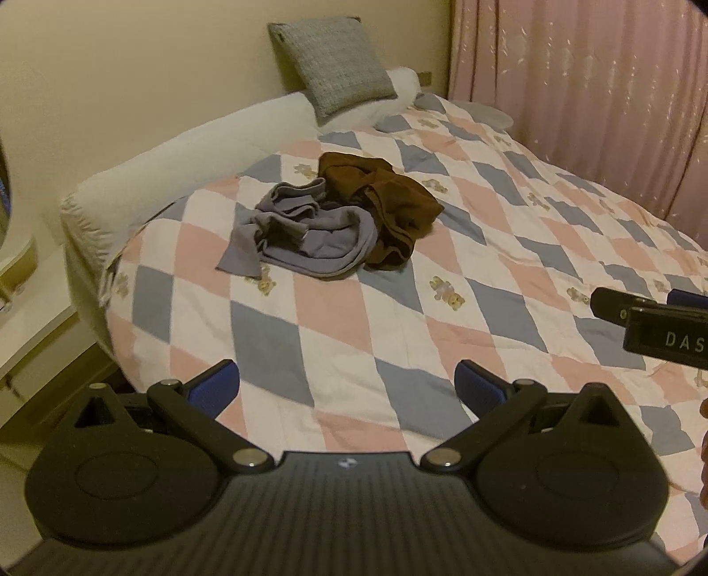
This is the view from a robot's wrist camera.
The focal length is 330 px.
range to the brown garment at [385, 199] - 0.643 metres
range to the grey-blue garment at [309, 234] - 0.657 metres
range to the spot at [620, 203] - 0.905 metres
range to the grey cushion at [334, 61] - 0.952 metres
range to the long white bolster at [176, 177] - 0.765 metres
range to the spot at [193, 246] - 0.638 metres
